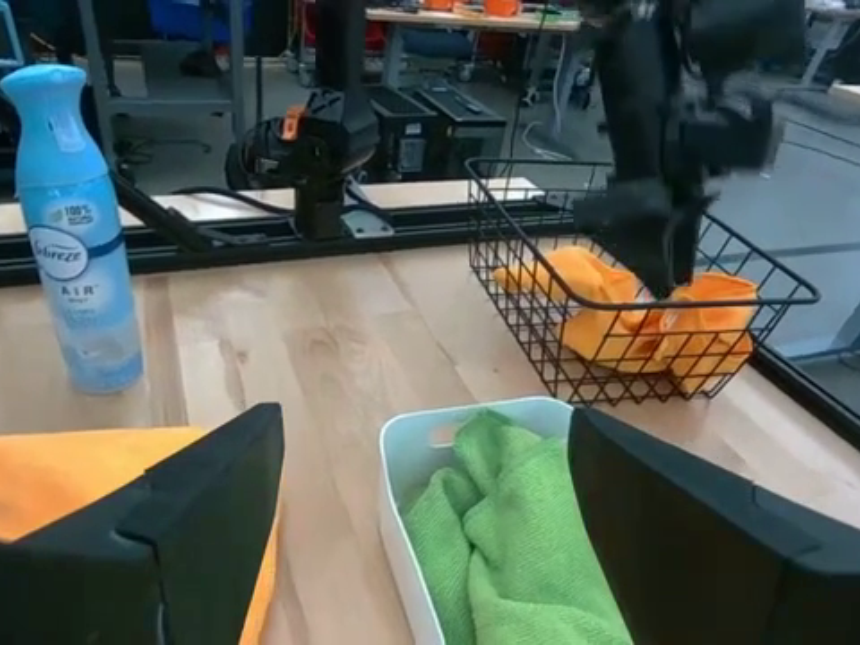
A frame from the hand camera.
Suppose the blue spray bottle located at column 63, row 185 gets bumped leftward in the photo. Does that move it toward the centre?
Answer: no
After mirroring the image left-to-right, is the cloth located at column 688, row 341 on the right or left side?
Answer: left
